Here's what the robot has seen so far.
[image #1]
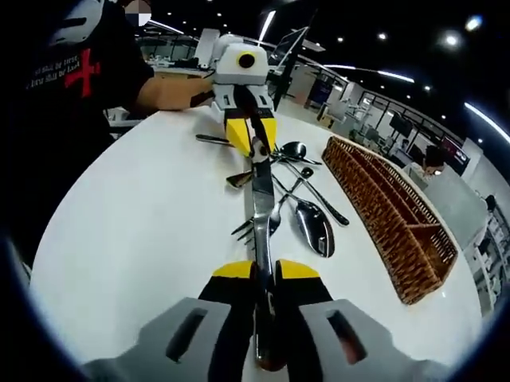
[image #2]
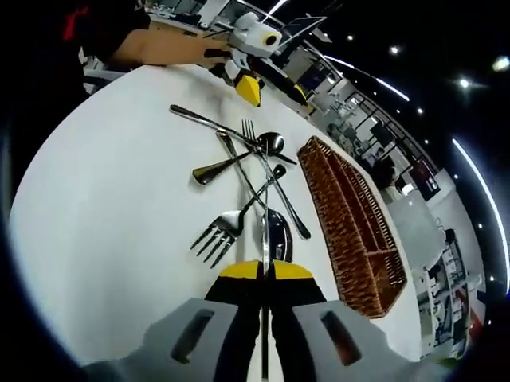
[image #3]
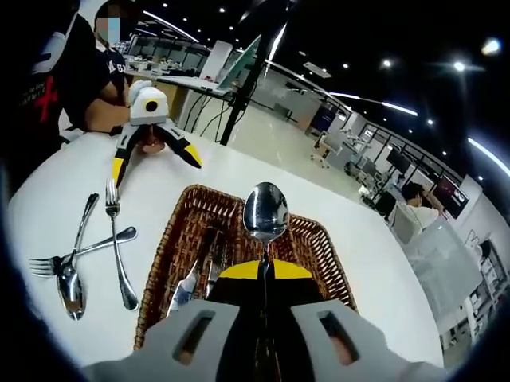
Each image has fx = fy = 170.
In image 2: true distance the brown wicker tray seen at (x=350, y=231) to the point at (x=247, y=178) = 6.1 inches
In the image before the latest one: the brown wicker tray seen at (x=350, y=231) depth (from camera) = 7.9 inches
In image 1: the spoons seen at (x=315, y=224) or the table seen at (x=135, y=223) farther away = the spoons
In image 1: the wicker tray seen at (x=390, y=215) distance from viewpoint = 6.7 inches
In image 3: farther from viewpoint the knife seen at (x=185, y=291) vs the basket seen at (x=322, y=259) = the basket
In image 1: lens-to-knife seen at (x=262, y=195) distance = 6.6 inches
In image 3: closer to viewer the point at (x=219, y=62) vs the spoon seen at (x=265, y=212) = the spoon seen at (x=265, y=212)
